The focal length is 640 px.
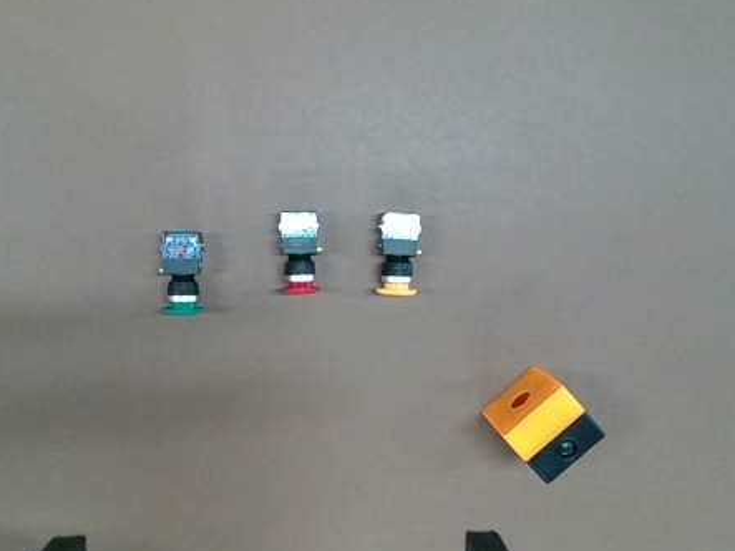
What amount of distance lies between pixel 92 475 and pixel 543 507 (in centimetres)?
47.1

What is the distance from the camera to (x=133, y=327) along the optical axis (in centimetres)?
61.4

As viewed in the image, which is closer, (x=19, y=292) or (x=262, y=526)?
(x=19, y=292)

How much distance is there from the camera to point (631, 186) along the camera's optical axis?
651 mm

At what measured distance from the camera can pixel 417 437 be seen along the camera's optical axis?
657 mm

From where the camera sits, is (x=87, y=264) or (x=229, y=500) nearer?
(x=87, y=264)

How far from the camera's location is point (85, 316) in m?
0.607

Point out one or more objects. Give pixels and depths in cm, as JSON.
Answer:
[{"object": "green button", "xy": [180, 269], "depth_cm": 58.4}]

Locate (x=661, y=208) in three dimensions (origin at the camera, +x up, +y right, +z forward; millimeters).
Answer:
(65, 287, 656)

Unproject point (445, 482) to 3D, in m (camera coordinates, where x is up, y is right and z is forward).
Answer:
(-0.216, 0.081, 0.665)

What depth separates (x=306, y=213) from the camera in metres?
0.596

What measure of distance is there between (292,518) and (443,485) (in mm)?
161

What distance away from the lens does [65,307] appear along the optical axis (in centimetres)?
60.5

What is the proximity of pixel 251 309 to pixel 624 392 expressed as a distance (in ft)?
1.284

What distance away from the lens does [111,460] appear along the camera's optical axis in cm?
62.5

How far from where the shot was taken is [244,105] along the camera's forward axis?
603mm

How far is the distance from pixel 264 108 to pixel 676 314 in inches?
18.00
